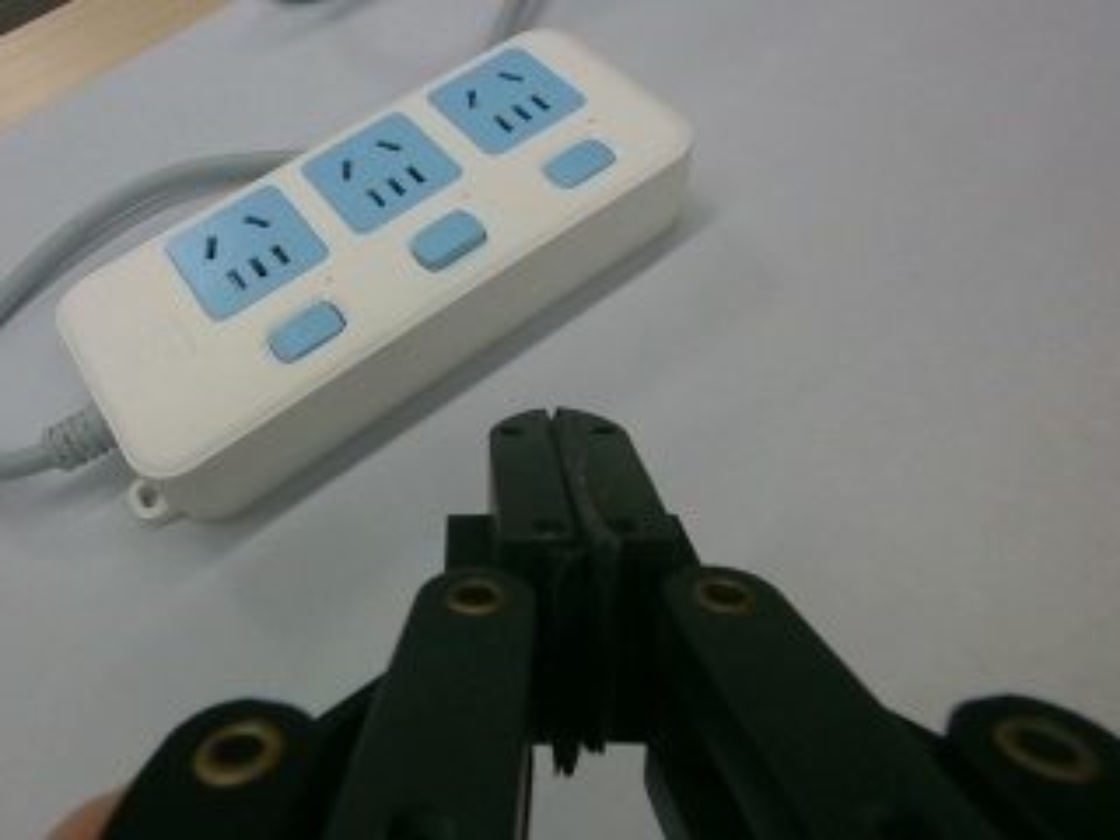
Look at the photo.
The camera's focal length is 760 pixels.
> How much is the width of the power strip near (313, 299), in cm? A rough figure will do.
7
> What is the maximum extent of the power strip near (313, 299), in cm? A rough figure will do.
16
